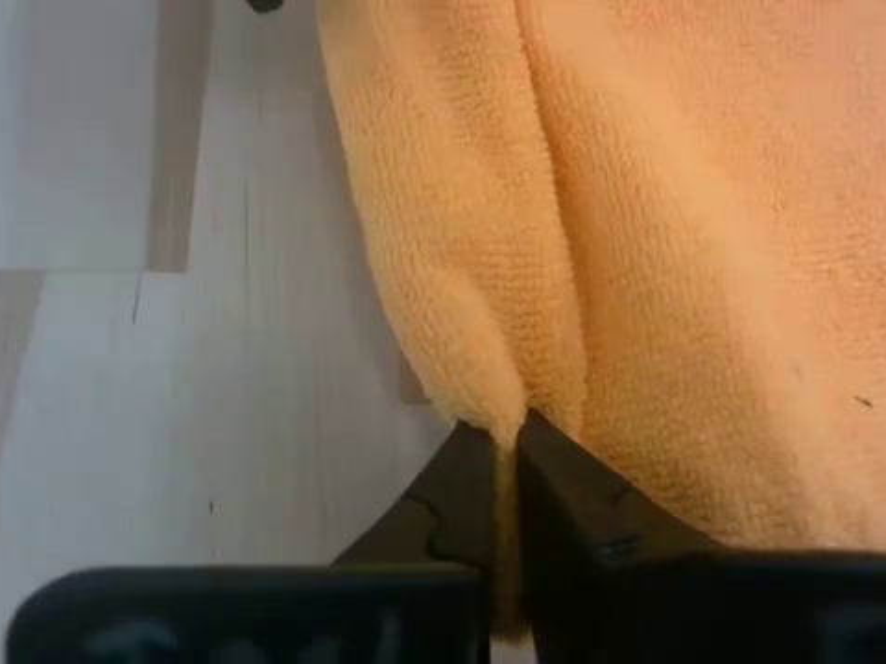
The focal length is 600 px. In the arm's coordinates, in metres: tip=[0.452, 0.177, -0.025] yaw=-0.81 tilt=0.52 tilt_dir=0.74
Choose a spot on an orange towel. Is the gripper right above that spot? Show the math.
Orange towel: at (672, 240)
Spot straight below the gripper: (486, 435)
Error right in the image ≈ 0.031 m
Error up in the image ≈ 0.033 m
Image right, in the arm's axes = (cos(yaw), sin(yaw)) = (cos(-0.81), sin(-0.81)) = (0.689, -0.724)
Image up, in the arm's axes = (-sin(yaw), cos(yaw)) = (0.724, 0.689)
Move = error right · image right + error up · image up = 0.031 · (0.689, -0.724) + 0.033 · (0.724, 0.689) = (0.045, 0.000) m
New position = tip + move = (0.452, 0.177) + (0.045, 0.000) = (0.497, 0.177) m
Distance to move = √(0.045² + 0.000²) = 0.045 m
Lined up (within 0.02 m)? 0.045 ≥ 0.02, so no
